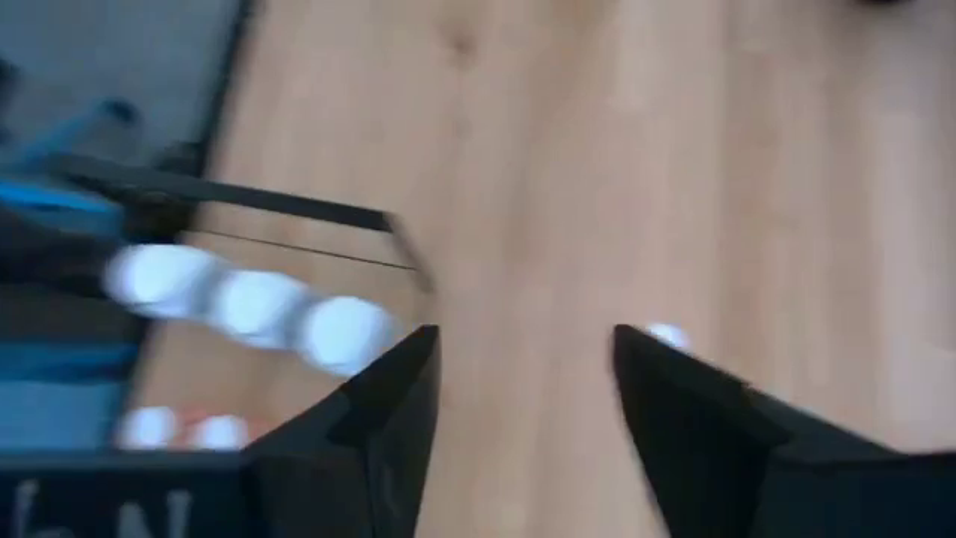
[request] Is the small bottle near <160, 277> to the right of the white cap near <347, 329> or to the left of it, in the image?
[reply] left
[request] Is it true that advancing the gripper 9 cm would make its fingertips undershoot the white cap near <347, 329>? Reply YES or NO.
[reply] YES
